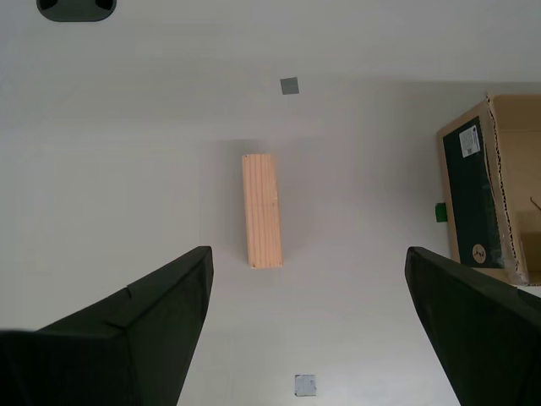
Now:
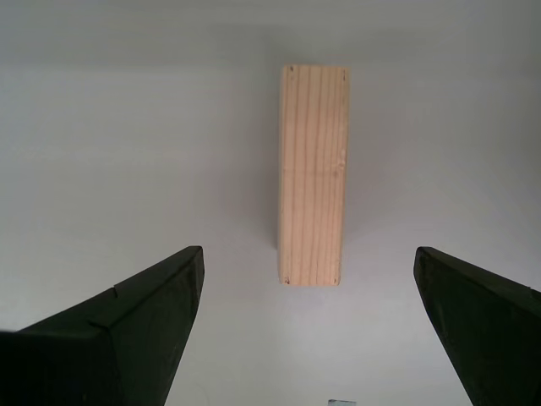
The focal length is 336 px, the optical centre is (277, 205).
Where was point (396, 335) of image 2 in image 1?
[332, 317]
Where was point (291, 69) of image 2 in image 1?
[246, 156]
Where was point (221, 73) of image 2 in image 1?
[209, 164]
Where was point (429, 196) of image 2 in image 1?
[336, 223]
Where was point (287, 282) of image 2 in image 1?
[253, 265]
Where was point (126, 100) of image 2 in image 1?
[155, 182]
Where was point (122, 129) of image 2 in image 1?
[153, 198]
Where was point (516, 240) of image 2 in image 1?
[393, 245]
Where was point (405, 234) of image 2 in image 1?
[326, 247]
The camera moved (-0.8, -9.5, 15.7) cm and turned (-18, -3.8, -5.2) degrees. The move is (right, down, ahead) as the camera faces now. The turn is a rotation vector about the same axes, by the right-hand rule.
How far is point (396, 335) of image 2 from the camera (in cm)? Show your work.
Same point in image 1: (332, 317)
Lens distortion: small
Corrected for the turn = (332, 317) rotated by (18, 3.8, 5.2) degrees = (346, 214)
Shift in y = 214 - 335 = -121 px
Pixels from centre = 214 - 205 = 9 px
Depth = (focal length × move down - pixels from centre × move ahead) / shift = (336 × (-9.5) - 9 × 15.7) / (-121) = (-3192 - 141.3) / (-121) = -3333.3 / (-121) = 27.5 cm
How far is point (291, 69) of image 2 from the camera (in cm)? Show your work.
Same point in image 1: (246, 156)
Lens distortion: small
Corrected for the turn = (246, 156) rotated by (18, 3.8, 5.2) degrees = (277, 38)
Shift in y = 38 - 69 = -31 px
Pixels from centre = 38 - 205 = -167 px
Depth = (focal length × move down - pixels from centre × move ahead) / shift = (336 × (-9.5) - (-167) × 15.7) / (-31) = (-3192 - (-2621.9)) / (-31) = -570.1 / (-31) = 18.4 cm
